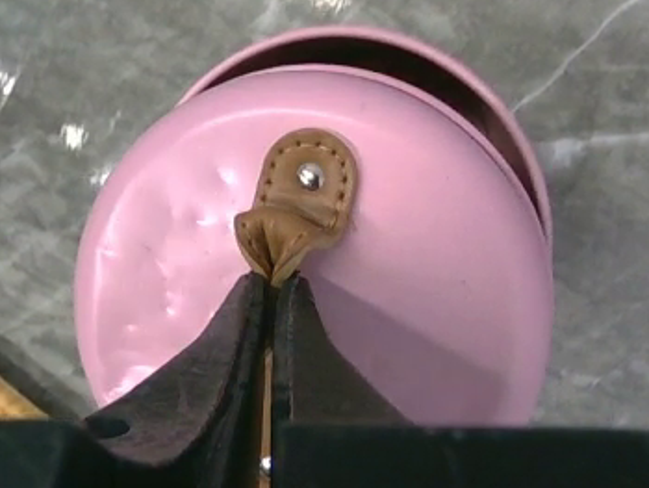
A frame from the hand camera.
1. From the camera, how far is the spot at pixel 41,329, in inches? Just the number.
14.5
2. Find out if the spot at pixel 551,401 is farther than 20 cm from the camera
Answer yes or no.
yes
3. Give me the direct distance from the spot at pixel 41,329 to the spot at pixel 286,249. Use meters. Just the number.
0.267
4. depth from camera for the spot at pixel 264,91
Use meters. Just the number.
0.151
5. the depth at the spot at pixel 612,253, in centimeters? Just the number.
32.3
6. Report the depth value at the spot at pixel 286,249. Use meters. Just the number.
0.142
